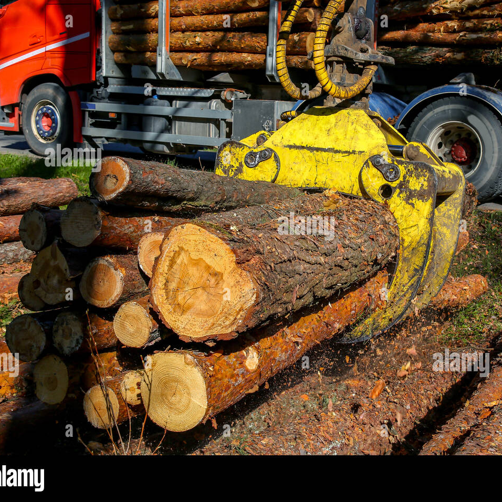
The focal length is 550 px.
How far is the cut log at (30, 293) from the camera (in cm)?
310.0
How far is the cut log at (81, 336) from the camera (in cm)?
288.1
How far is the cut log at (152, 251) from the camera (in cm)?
277.0
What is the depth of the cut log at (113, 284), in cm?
284.0
